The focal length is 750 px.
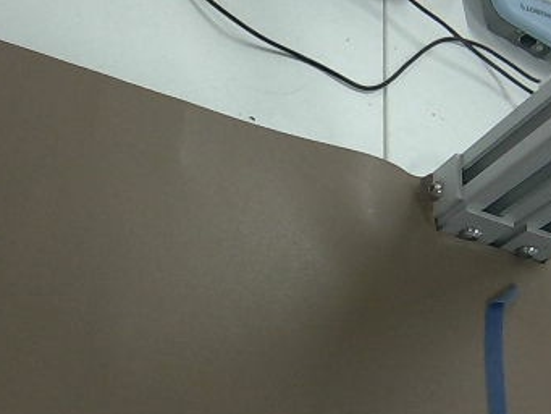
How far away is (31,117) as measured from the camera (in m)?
0.306

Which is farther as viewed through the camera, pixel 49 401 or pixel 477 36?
pixel 477 36

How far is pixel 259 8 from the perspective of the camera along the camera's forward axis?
0.544 metres

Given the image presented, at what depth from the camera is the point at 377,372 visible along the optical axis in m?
0.318

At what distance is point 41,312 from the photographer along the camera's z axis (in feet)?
0.885

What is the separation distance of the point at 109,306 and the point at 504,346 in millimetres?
184

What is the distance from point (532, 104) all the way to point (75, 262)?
0.648 feet

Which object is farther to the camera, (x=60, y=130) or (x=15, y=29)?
(x=15, y=29)

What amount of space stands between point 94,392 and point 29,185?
85 mm

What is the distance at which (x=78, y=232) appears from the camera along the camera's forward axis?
291 mm

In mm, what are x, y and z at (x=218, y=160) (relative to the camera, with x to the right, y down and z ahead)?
(-25, -21, 335)

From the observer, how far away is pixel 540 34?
0.634m

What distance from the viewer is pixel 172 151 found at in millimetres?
327

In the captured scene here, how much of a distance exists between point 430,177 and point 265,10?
229 mm

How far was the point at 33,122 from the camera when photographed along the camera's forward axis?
30.5cm

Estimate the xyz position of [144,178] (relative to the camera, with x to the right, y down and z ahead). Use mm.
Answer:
(-55, -12, 314)

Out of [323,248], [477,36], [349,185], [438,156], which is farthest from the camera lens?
[477,36]

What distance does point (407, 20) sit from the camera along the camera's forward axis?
0.608 meters

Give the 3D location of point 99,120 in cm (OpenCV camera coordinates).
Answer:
(-7.6, -3.7, 31.9)

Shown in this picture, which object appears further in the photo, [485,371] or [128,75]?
[128,75]

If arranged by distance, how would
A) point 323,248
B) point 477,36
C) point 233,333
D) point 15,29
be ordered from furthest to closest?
1. point 477,36
2. point 15,29
3. point 323,248
4. point 233,333

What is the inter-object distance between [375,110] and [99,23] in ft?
0.667

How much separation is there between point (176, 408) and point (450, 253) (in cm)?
15.8
